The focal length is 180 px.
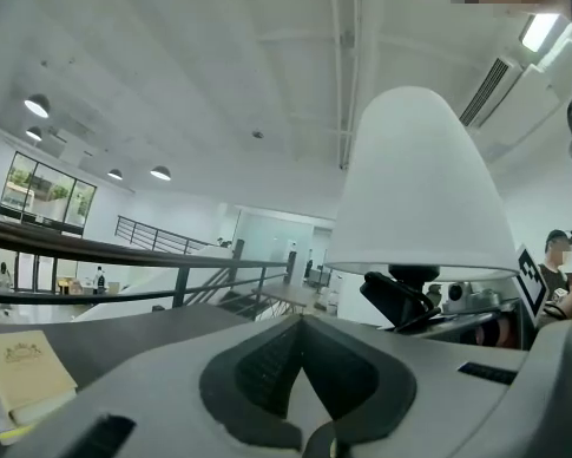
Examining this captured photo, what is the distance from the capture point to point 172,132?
157.29 inches

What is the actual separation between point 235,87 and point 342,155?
2.536 m

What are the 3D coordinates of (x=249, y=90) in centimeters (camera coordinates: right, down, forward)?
(-67.5, -241.8, 264.9)

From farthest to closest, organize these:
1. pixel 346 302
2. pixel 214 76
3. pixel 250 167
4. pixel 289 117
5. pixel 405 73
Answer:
1. pixel 250 167
2. pixel 346 302
3. pixel 289 117
4. pixel 214 76
5. pixel 405 73

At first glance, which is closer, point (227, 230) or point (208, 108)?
point (208, 108)

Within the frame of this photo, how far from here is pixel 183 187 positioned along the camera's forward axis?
495.0 cm

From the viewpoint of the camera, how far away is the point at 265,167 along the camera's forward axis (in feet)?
14.956

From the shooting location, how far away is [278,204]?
4.385m

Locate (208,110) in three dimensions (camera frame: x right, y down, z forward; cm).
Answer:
(-169.0, -250.7, 326.0)

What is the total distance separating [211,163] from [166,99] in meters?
2.150

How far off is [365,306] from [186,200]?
5.703 meters

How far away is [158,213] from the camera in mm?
5250

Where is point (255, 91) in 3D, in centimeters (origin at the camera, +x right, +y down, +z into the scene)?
(-57.1, -239.7, 266.1)

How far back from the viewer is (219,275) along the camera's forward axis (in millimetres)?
3932

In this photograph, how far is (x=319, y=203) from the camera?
4204mm

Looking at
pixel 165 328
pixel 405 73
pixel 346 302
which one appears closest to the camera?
pixel 165 328

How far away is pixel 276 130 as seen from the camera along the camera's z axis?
360.3 cm

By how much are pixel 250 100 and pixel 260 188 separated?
2.100 m

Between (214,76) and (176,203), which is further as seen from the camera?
(176,203)

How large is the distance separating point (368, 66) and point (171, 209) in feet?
19.590

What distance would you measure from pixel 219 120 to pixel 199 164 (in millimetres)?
1853

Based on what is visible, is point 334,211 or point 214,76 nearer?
point 214,76

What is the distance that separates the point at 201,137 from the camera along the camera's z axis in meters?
4.193
